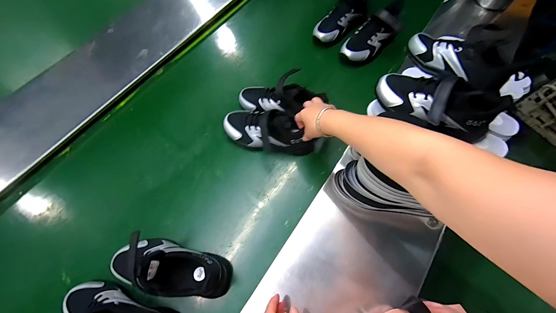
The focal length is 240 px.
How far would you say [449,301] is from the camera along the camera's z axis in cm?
40.6

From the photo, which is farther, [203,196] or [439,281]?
[203,196]

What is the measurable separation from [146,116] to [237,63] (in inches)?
11.16

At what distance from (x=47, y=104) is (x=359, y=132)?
0.750 metres

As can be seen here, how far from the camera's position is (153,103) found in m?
0.644

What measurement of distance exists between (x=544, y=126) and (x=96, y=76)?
1986 mm

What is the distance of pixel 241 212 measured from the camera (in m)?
0.522

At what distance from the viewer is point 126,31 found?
71.9 cm

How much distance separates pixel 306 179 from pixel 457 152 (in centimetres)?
33.3

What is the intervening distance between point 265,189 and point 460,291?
0.390m

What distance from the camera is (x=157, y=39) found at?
71.0 centimetres

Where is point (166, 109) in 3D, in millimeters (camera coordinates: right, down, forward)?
(-299, -125, 640)

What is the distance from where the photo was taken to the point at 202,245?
49.3 centimetres

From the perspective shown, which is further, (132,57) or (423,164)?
(132,57)

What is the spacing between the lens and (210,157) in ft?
1.828

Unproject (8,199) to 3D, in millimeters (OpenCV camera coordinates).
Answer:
(-571, 90, 507)

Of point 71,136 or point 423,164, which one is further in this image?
point 71,136

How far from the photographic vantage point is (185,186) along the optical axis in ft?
1.731

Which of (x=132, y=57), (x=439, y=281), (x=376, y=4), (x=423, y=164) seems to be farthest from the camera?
(x=376, y=4)

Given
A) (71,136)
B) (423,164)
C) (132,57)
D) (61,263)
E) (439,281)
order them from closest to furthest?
(423,164)
(439,281)
(61,263)
(71,136)
(132,57)

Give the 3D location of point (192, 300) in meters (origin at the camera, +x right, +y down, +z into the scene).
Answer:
(-0.159, 0.269, 0.445)

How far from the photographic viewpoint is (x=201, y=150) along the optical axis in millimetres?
568

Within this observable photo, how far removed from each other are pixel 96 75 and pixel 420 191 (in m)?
0.782
